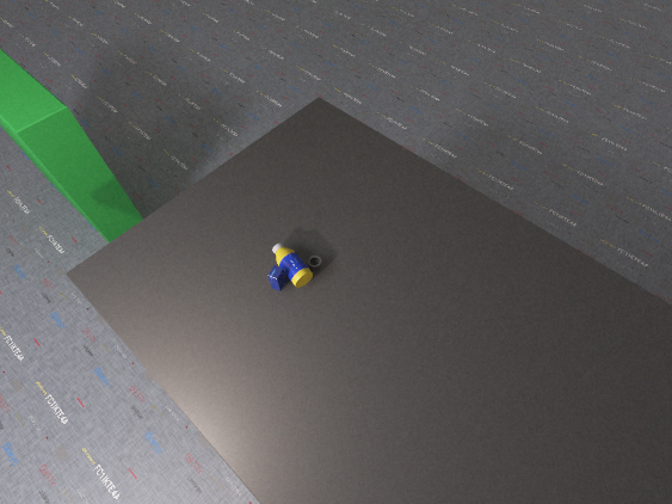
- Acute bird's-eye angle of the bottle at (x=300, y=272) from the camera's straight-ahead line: 36 degrees
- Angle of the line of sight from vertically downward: 31 degrees
